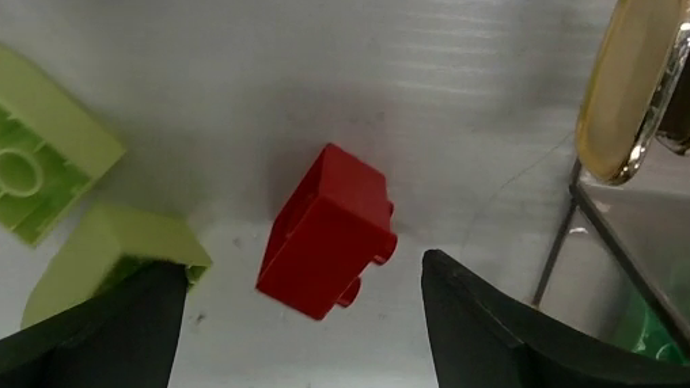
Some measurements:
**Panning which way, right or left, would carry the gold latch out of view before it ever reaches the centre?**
left

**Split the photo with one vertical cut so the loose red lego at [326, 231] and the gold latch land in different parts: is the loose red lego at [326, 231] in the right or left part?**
left

